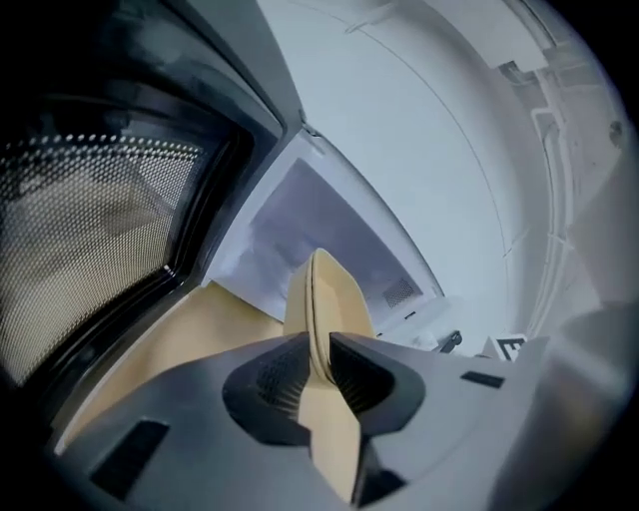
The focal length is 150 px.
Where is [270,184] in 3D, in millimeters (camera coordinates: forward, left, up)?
(150, 54, 78)

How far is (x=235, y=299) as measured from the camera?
0.244 meters

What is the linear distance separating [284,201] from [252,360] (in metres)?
0.155

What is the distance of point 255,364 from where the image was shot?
0.200 ft

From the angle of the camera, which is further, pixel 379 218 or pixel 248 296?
pixel 248 296

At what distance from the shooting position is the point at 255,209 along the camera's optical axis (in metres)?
0.165

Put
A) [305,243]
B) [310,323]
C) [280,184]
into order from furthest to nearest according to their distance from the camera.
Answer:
[305,243]
[280,184]
[310,323]

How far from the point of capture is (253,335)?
0.728ft

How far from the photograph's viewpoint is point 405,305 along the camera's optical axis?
0.854ft

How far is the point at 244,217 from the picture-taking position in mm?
167

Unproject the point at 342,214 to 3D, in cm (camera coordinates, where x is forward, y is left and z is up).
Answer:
(17.4, -2.7, 5.0)

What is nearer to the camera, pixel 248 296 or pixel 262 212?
pixel 262 212

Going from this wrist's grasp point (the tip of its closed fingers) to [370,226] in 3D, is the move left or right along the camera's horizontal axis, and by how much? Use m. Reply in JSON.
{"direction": "right", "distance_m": 0.055}

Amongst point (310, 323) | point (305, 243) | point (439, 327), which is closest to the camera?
point (310, 323)

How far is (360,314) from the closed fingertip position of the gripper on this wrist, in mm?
96

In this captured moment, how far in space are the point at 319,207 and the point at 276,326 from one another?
0.764 ft

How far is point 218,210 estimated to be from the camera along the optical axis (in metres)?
0.122

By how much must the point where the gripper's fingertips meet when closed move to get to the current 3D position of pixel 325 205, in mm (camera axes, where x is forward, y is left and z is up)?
(58, 1, 112)

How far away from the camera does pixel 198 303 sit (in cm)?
18.8

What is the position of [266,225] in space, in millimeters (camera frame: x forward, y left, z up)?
(180, 67, 39)

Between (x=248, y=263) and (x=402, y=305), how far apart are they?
0.283 metres

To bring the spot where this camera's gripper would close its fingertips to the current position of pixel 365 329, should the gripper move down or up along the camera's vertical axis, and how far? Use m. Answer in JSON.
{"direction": "down", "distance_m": 0.041}

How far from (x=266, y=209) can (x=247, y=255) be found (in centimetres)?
7.5

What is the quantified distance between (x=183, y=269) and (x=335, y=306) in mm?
195

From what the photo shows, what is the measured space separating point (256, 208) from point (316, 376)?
0.596 ft

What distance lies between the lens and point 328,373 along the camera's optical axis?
10.2 centimetres
